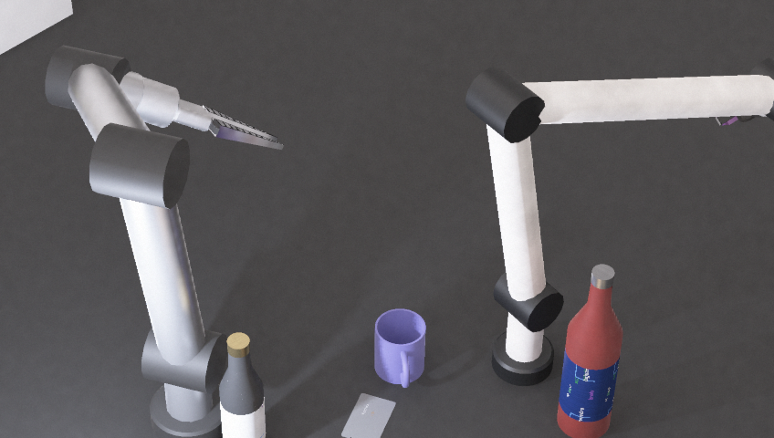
Tell me the distance from the viewpoint to pixel (212, 403). Report lengths in feet. Just the number.
8.4
The card at (368, 417) is how far from the camera? Report lengths in feet. Just the number.
8.6
Camera-to-mug at (400, 346) range? Report lengths in feet. Just the number.
8.5
Distance of pixel (136, 77) relative to the mug at (400, 346)? Report lengths in feet. Just the number.
1.8
Depth check: which is nearer the camera, the bottle at (590, 361) or pixel (138, 66)?
bottle at (590, 361)
In this photo, does pixel (136, 77) lie less than 6.2 ft from the point the shot was taken from?
nope
